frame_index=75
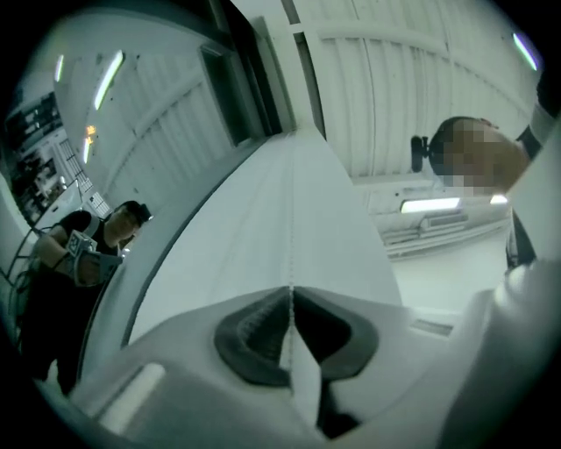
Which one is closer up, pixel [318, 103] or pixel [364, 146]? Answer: pixel [318, 103]
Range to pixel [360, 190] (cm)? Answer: 139
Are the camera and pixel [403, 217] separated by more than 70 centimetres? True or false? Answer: True.
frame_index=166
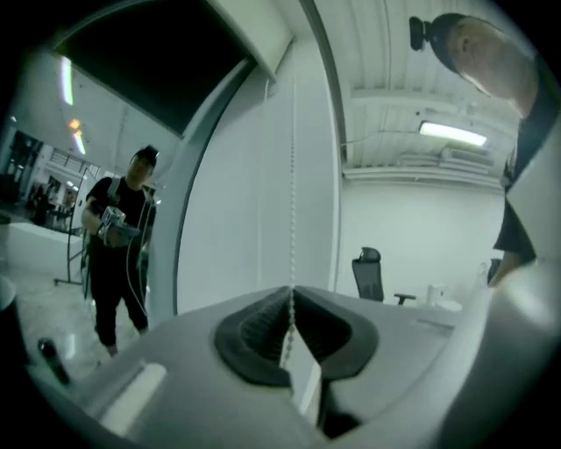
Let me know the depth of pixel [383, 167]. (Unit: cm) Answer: 173
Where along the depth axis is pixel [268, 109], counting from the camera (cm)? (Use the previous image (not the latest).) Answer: 77
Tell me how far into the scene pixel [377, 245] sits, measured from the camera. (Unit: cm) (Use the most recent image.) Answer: 191
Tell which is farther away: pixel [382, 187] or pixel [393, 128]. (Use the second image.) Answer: pixel [382, 187]
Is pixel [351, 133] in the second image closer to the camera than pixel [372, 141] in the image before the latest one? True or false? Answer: False.
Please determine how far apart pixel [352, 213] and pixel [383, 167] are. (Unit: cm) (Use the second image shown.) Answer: 92
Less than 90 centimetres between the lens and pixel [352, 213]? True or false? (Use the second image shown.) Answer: False.
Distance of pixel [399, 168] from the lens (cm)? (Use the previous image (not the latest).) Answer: 123
